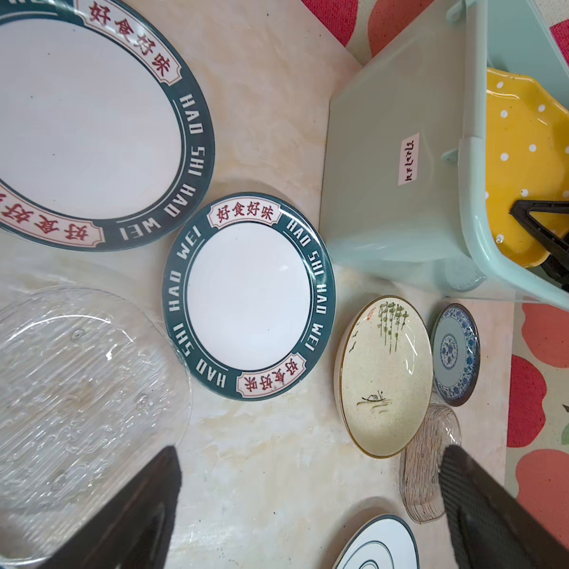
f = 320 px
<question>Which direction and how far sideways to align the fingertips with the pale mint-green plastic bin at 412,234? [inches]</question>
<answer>Right 3.3 in</answer>
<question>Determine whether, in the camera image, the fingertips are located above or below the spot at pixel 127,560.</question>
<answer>Above</answer>
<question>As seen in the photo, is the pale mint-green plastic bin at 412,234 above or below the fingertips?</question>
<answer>Above</answer>
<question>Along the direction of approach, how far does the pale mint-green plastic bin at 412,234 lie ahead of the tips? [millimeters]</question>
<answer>179 mm</answer>
